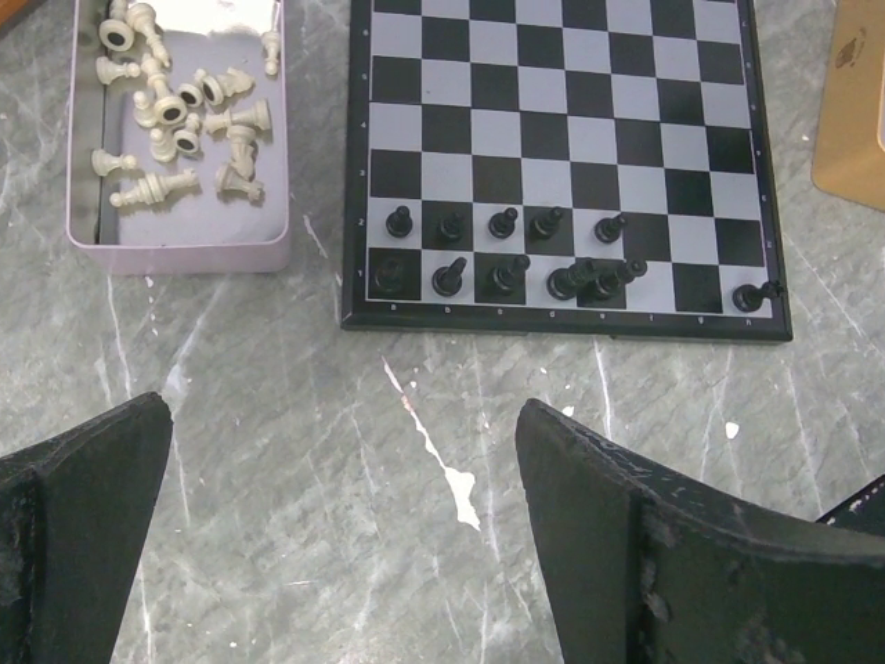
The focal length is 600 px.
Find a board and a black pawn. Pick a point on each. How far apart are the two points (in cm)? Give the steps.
Board: at (539, 104), depth ≈ 38.1 cm
Black pawn: at (445, 280), depth ≈ 34.4 cm
Difference across the image ≈ 13.3 cm
Depth difference = 38.1 − 34.4 = 3.7 cm
Straight-line distance = √(difference across the image² + depth difference²) = √(13.3² + 3.7²) = 13.8 cm
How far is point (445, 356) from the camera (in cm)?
36.2
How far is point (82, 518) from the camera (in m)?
0.103
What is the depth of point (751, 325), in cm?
36.6
